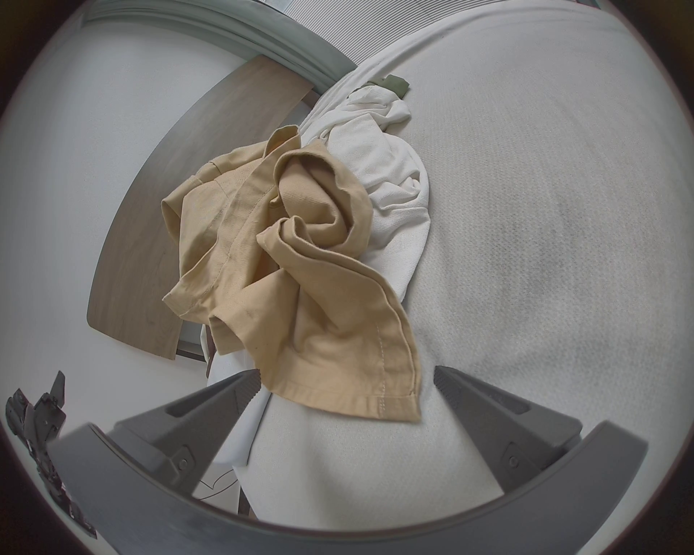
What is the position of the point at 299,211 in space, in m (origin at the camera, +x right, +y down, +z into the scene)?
(-0.023, -0.033, 0.089)

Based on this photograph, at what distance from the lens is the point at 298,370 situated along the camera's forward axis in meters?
0.108

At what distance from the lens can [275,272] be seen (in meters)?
0.116

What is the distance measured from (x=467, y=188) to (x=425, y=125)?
9.4 cm

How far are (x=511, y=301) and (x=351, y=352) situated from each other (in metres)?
0.083

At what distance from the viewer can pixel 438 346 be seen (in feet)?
0.255

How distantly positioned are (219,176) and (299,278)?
15.6 centimetres

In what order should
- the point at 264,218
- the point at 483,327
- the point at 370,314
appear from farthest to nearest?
the point at 264,218, the point at 370,314, the point at 483,327

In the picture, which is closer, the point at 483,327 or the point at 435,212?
the point at 483,327

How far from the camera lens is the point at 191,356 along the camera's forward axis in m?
0.548

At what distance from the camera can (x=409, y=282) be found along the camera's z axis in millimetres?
100

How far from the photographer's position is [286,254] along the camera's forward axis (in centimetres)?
8.4

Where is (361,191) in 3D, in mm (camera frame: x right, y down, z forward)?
(8, -43, 88)

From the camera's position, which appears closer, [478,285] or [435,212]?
[478,285]

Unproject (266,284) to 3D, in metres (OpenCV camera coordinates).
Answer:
(-0.048, 0.004, 0.108)

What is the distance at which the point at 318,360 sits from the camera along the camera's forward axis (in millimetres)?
109

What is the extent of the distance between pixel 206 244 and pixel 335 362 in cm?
15.5

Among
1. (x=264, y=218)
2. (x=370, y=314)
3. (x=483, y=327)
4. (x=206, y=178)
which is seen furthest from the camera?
(x=206, y=178)

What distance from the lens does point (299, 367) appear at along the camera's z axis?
11.0 cm

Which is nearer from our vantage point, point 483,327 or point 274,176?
point 483,327

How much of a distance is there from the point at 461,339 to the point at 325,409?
0.082 meters

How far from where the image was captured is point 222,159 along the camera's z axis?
164 millimetres

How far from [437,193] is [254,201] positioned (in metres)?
0.121
